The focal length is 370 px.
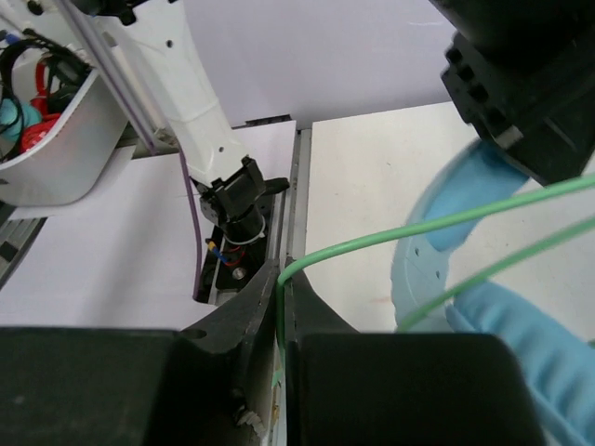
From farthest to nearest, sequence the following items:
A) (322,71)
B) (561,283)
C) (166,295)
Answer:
(322,71)
(166,295)
(561,283)

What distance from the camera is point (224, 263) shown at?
53.3cm

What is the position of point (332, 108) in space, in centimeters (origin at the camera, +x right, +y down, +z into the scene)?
(7.0, -24.4, 73.6)

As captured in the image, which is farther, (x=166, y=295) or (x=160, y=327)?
(x=166, y=295)

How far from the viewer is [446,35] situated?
61.7cm

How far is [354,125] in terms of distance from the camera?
2.287 ft

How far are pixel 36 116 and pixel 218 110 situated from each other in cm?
50.3

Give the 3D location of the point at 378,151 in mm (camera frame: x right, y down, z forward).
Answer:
(141, -133, 633)

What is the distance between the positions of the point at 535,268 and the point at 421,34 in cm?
43.0

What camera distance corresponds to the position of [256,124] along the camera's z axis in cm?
77.6

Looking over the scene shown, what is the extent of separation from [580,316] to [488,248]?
0.391ft

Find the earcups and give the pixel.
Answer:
(507,339)

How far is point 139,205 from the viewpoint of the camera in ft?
2.253

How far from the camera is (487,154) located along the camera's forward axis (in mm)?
187

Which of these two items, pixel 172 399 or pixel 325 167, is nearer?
pixel 172 399

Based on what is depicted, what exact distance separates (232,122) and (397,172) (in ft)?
1.241

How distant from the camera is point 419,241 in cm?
18.2

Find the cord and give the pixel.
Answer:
(446, 220)

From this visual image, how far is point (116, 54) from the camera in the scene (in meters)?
0.648
